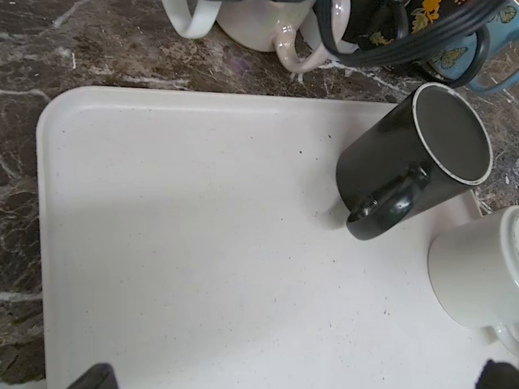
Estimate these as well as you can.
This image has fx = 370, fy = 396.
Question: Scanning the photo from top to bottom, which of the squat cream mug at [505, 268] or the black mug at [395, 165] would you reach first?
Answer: the black mug

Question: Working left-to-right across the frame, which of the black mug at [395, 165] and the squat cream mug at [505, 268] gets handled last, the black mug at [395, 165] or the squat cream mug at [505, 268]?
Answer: the squat cream mug

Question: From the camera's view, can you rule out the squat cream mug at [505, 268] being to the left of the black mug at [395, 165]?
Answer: yes

